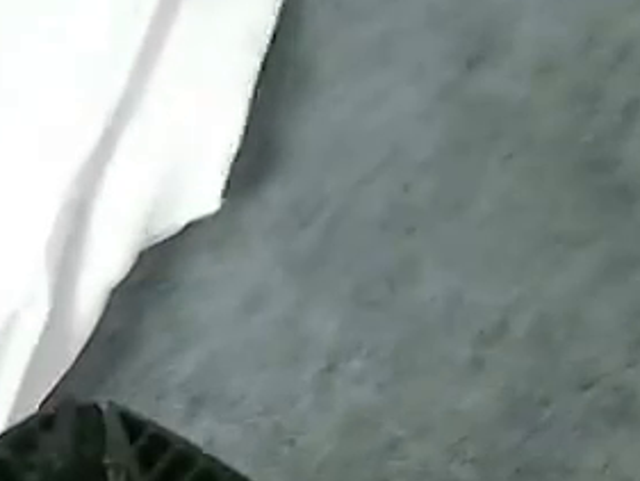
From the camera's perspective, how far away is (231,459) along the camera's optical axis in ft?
0.738

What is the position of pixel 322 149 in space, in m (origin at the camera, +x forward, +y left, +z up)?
(0.205, 0.000, 0.018)

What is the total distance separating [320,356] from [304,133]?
4.8 centimetres

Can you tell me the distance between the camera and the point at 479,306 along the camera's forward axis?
220 mm

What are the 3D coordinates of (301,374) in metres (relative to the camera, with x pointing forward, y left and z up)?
(0.220, 0.004, -0.029)

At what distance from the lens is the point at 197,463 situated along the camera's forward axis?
116 mm

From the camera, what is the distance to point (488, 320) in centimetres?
22.1

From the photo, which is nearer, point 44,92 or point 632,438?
point 44,92

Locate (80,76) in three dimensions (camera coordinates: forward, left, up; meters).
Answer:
(0.186, 0.043, 0.030)

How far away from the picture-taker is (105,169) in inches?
7.56

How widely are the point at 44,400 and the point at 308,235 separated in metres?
0.064

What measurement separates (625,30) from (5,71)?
116mm

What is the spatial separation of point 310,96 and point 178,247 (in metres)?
0.039

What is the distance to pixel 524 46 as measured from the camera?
0.674 feet

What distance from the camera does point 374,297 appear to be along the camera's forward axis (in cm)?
21.7

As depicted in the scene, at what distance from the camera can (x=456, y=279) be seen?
0.713 ft

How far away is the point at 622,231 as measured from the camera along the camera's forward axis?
0.718 feet

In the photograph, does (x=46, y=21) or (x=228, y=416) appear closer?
(x=46, y=21)

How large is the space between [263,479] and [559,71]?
0.342 feet

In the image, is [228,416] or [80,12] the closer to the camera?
[80,12]

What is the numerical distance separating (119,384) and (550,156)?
9.8 centimetres
